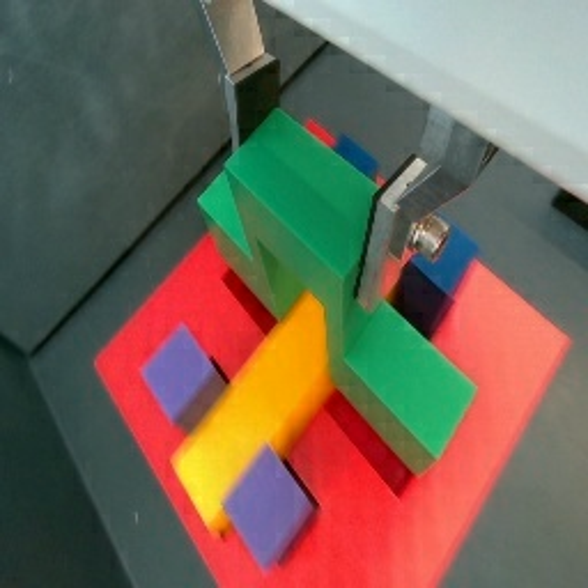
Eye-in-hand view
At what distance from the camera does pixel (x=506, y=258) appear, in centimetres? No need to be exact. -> 31
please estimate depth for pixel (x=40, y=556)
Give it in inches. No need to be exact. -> 9
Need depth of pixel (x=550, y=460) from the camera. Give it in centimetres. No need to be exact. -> 25
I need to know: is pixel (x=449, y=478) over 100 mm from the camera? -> yes
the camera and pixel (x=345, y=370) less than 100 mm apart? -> no
